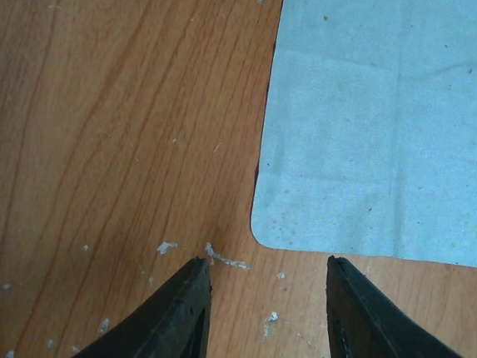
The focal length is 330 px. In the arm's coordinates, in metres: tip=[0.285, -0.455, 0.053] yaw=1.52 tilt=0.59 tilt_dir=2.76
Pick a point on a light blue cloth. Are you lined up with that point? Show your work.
Light blue cloth: pixel (393, 154)
Spot straight below the gripper: (246, 255)
Offset right in the picture ≈ 0.069 m
Offset up in the picture ≈ 0.044 m
Picture right, in the arm's axes = (cos(yaw), sin(yaw)) = (cos(1.52), sin(1.52)) = (0.051, 0.999)
Picture up, in the arm's axes = (-sin(yaw), cos(yaw)) = (-0.999, 0.051)
Move = offset right × picture right + offset up × picture up = 0.069 × (0.051, 0.999) + 0.044 × (-0.999, 0.051) = (-0.040, 0.071) m
Goal = tip + move = (0.285, -0.455) + (-0.040, 0.071) = (0.245, -0.384) m
Length of the move = √((-0.040)² + 0.071²) = 0.081 m
Lined up (within 0.02 m)? 0.081 ≥ 0.02, so no
